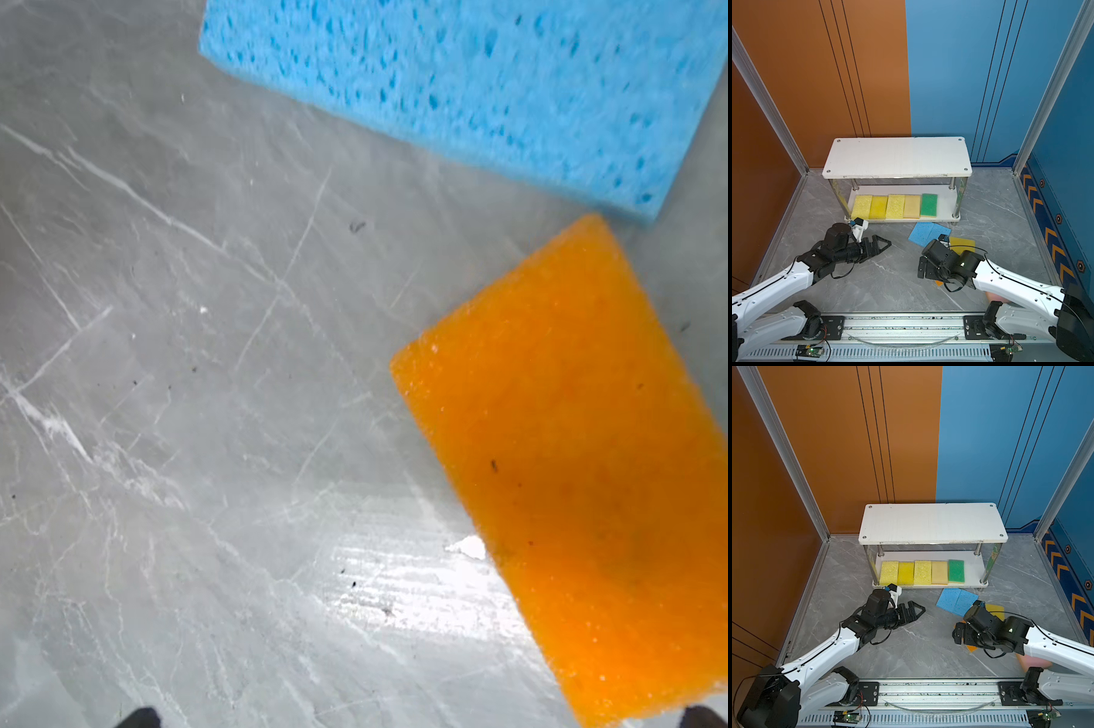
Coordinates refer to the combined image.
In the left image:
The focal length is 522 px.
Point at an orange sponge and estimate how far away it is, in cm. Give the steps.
Location: (612, 478)
Edges: (492, 561), (720, 429)
Span in the image = √((720 − 492)² + (561 − 429)²) = 263 px
Real span ≈ 6.7 cm
Distance = focal length × real span ÷ span in the image = 522 × 6.7 ÷ 263 = 13.3 cm
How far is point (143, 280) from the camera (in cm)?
20.4
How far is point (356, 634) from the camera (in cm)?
19.1
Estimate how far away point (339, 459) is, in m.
0.185
